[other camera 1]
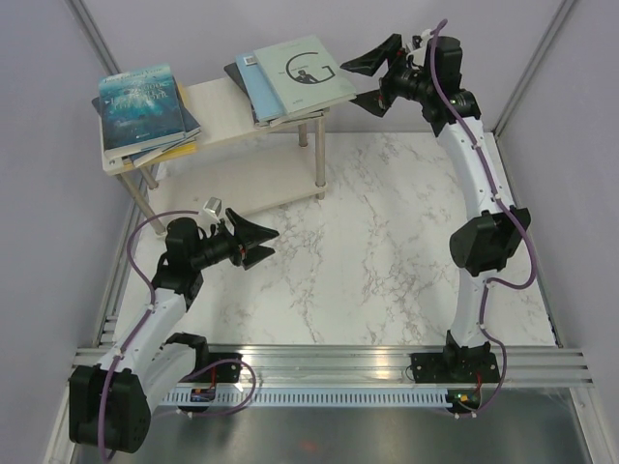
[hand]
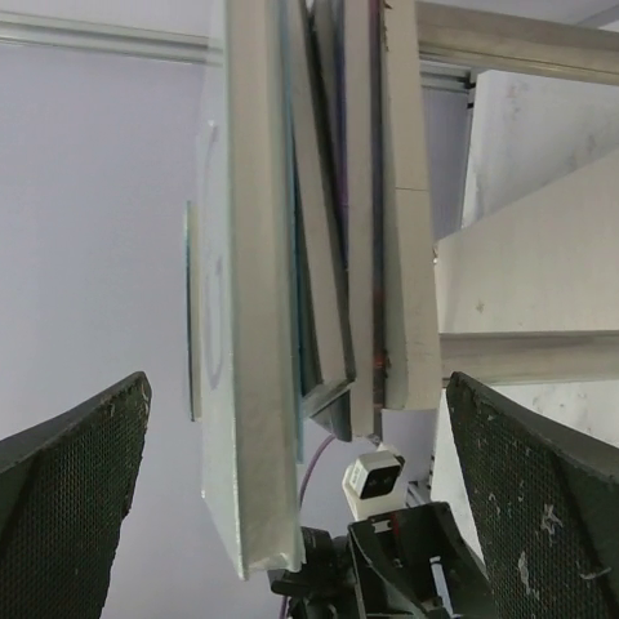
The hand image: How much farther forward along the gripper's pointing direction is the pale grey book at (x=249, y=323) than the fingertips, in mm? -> 20mm
